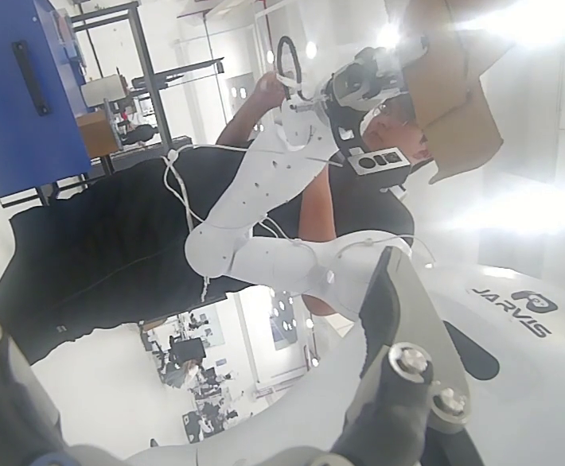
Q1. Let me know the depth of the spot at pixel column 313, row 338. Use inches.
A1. Estimated at 280 in.

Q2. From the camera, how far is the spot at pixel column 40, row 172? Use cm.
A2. Roughly 70 cm.

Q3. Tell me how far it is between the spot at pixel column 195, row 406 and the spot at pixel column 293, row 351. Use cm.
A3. Roughly 197 cm in a straight line.

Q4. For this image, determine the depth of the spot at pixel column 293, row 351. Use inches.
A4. It's 276 in away.

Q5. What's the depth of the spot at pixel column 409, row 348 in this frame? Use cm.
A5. It's roughly 9 cm from the lens.

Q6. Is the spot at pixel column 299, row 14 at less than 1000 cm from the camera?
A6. Yes.

